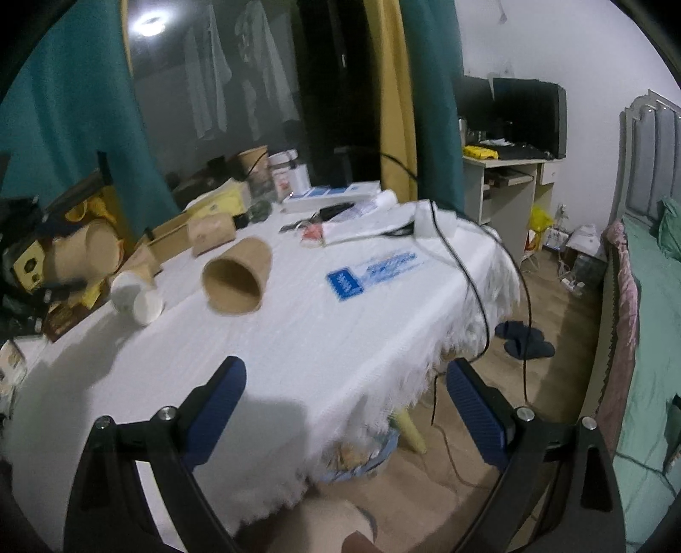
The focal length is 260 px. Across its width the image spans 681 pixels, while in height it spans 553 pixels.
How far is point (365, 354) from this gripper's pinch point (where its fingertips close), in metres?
0.088

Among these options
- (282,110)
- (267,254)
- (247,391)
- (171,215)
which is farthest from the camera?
(282,110)

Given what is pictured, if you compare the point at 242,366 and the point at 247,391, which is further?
the point at 247,391

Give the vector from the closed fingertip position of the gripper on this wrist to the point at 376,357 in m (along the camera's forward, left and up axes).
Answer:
(0.080, -0.026, -0.023)

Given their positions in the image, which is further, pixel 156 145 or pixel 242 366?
pixel 156 145

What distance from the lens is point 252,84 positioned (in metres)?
0.969

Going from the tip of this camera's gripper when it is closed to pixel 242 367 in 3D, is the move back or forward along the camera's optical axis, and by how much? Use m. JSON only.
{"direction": "back", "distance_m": 0.021}

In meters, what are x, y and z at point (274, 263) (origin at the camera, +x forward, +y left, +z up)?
(0.359, 0.098, 0.031)

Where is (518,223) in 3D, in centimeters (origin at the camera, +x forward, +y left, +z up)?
(118.2, -96.2, 33.7)

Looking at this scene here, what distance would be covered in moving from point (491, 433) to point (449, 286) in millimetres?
212

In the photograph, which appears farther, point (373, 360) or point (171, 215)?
point (171, 215)

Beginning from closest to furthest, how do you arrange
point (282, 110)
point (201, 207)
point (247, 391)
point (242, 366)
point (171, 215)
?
1. point (242, 366)
2. point (247, 391)
3. point (201, 207)
4. point (171, 215)
5. point (282, 110)

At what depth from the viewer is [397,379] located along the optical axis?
0.224 m

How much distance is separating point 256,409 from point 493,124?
1.622 metres

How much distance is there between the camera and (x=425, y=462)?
67.5 centimetres

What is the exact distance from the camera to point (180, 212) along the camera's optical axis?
0.534 meters

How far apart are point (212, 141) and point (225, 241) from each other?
34.97 inches

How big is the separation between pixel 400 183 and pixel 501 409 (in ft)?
2.956

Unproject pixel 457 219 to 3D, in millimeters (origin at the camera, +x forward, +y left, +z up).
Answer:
(346, -165, 95)

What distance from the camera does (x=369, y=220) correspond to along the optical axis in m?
0.373

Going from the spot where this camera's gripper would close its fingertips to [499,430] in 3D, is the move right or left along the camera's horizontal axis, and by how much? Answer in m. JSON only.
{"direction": "right", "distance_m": 0.046}

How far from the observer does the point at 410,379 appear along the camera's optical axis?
0.241m

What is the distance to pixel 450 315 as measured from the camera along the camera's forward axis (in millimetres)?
259

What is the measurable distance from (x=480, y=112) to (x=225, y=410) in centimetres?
155.3

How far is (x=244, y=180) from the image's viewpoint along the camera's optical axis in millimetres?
539

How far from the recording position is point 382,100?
675 mm

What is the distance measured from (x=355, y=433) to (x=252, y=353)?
121mm
